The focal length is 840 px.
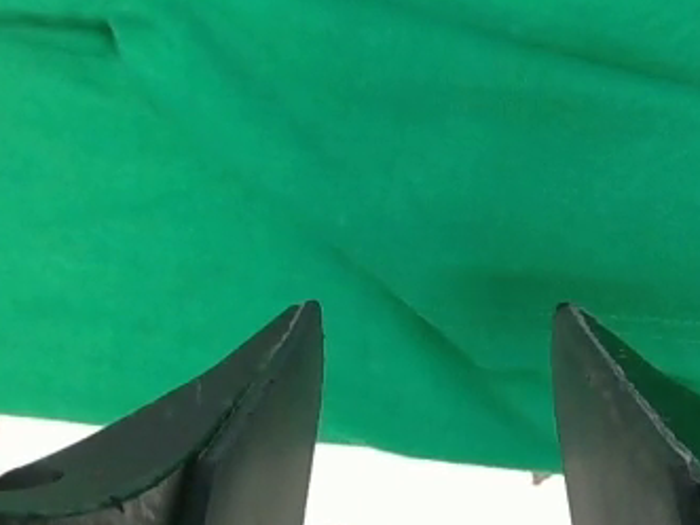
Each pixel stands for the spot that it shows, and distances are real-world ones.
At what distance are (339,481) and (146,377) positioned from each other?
6.2 cm

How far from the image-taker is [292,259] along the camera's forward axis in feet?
0.72

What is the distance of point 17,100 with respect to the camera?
227 mm

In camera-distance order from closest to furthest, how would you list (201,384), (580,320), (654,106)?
(201,384) → (580,320) → (654,106)

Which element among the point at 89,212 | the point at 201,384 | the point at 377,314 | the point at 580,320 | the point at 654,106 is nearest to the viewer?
the point at 201,384

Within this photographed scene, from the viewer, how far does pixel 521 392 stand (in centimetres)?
20.6

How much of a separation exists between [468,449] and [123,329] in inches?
3.99

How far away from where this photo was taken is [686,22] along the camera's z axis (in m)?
0.18

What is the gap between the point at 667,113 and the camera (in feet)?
0.59

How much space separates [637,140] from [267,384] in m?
0.12

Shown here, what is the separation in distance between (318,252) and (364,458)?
0.205 feet

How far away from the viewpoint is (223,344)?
0.766 feet

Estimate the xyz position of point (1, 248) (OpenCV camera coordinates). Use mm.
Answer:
(-96, -4, 243)

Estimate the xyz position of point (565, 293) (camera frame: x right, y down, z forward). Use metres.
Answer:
(0.052, 0.007, 0.197)

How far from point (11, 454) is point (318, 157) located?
5.72 inches

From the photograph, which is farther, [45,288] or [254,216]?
[45,288]

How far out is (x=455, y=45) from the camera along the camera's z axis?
0.18m

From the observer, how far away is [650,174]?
0.612 ft

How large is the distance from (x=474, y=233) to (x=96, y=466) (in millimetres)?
129

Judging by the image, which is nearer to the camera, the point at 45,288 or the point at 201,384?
the point at 201,384

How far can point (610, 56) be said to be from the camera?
181 millimetres

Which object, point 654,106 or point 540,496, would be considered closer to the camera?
point 654,106

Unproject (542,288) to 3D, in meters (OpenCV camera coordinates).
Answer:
(0.046, 0.006, 0.198)
